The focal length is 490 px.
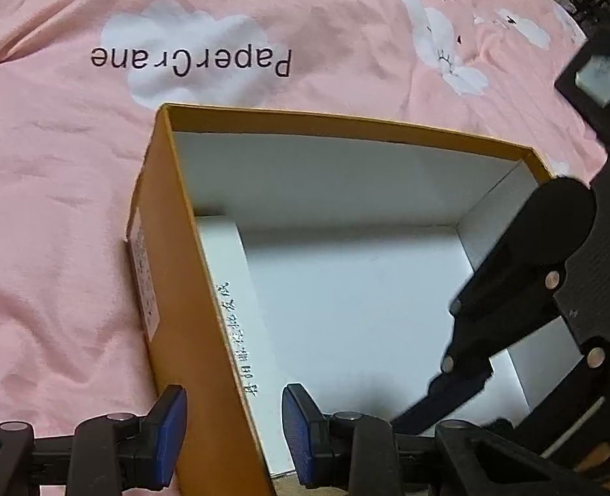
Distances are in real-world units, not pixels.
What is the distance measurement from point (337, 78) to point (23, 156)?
277 mm

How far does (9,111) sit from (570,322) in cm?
34.5

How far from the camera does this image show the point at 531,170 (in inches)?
14.40

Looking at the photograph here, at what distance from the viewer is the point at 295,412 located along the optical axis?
5.06 inches

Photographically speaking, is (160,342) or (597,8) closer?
(160,342)

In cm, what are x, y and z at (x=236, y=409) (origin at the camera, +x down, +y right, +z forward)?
(5.4, -2.2, 15.5)

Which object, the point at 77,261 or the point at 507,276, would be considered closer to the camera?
the point at 507,276

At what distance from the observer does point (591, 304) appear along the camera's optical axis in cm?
16.3

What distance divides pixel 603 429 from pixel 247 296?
7.86 inches

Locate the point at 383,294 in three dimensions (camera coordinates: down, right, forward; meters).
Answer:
(0.034, 0.060, 0.365)

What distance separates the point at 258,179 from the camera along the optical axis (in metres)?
0.289

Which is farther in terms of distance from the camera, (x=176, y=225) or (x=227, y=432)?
(x=176, y=225)

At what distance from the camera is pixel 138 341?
10.20 inches

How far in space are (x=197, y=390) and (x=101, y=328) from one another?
9.4 cm

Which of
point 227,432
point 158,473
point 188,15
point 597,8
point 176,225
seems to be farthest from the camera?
point 597,8

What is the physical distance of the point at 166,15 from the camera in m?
0.372

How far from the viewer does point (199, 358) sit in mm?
183

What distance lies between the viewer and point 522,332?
191 millimetres

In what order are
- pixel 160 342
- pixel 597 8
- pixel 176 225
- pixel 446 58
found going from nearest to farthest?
pixel 176 225 < pixel 160 342 < pixel 446 58 < pixel 597 8

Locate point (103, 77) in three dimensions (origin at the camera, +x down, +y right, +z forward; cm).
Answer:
(-13.8, -15.5, 34.7)

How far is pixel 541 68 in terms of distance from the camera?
80.8 centimetres

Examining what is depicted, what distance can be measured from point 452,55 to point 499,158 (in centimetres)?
32.2

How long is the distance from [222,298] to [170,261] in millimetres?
68
